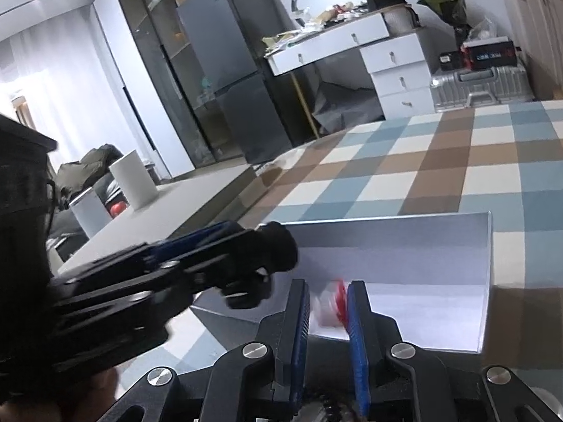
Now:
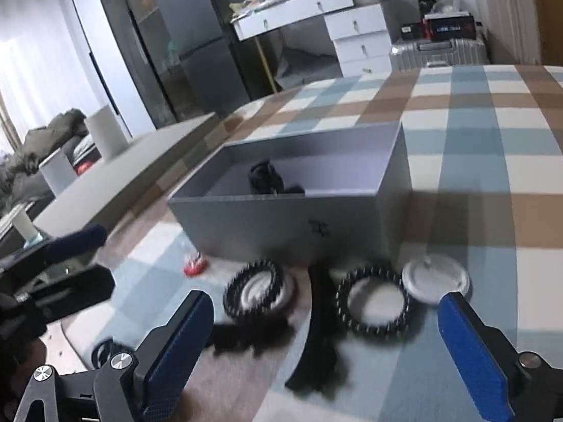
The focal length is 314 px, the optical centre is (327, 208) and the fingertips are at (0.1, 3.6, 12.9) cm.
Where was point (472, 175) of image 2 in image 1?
[561, 261]
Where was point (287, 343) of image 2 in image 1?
out of view
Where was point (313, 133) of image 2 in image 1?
[371, 206]
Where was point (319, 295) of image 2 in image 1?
out of view
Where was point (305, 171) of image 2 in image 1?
[372, 268]
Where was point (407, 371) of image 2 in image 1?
out of view
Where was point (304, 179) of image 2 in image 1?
[372, 278]
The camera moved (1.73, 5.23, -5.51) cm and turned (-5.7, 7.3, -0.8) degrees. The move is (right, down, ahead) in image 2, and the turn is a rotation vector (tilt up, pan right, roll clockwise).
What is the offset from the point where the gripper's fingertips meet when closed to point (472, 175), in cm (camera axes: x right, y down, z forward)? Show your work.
Match in image 1: (561, 261)
Lens distortion: too large to triangulate
Estimated depth ≈ 26.2 cm
Right of the camera ≈ 13.1 cm
Down from the camera ≈ -3.0 cm
From the fingertips = (right, down, depth) - fingertips = (13.1, -3.0, 26.2) - (0.1, 3.6, 12.9) = (13.0, -6.6, 13.3) cm
Between the fingers? no
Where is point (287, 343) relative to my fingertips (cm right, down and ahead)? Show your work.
Match in image 1: out of view, so can't triangulate
Estimated depth ≈ 18.0 cm
Right of the camera ≈ -2.5 cm
Down from the camera ≈ 8.4 cm
From the fingertips = (right, down, depth) - fingertips = (-2.5, 8.4, 18.0) - (0.1, 3.6, 12.9) = (-2.6, 4.8, 5.1) cm
Between the fingers? no
